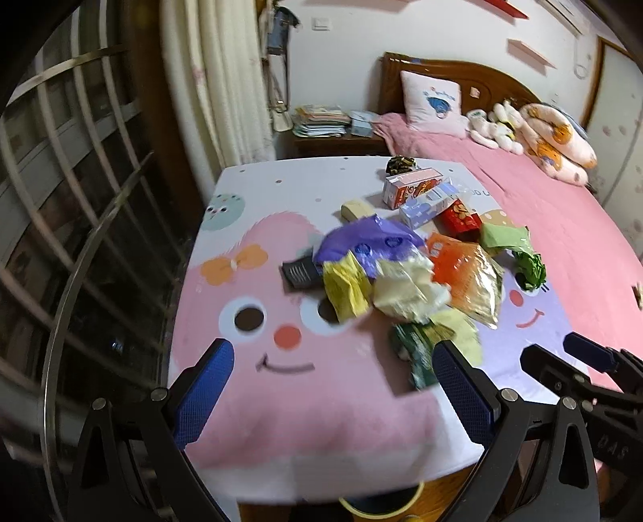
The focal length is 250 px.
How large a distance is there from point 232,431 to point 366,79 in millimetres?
1759

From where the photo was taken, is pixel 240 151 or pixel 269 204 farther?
pixel 240 151

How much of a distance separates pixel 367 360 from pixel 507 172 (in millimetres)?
1286

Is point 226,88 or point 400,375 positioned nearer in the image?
point 400,375

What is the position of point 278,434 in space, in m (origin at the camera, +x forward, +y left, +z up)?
(0.205, 0.050, -0.158)

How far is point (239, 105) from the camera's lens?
0.647 meters

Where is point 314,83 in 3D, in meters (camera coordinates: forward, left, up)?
(1.181, 0.091, 1.177)

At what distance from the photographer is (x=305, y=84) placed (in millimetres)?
1175

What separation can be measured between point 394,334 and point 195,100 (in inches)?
30.31

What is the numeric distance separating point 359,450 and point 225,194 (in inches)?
19.26

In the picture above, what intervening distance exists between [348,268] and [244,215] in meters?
0.234

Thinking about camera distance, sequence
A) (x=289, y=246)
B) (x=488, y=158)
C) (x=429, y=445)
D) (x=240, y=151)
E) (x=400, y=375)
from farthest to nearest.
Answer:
1. (x=488, y=158)
2. (x=240, y=151)
3. (x=289, y=246)
4. (x=400, y=375)
5. (x=429, y=445)

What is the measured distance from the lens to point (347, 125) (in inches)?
46.29

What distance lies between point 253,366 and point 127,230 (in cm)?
59.5

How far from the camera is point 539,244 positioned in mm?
622

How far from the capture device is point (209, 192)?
730 mm

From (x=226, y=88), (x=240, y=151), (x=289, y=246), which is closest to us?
(x=289, y=246)

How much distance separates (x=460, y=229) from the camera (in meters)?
0.371

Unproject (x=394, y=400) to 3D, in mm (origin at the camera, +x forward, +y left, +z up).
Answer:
(225, -67, -128)

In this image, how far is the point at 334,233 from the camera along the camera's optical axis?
33.5cm

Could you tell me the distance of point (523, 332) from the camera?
0.274 metres

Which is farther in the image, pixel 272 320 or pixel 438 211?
pixel 438 211

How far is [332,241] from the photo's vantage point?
0.325 meters
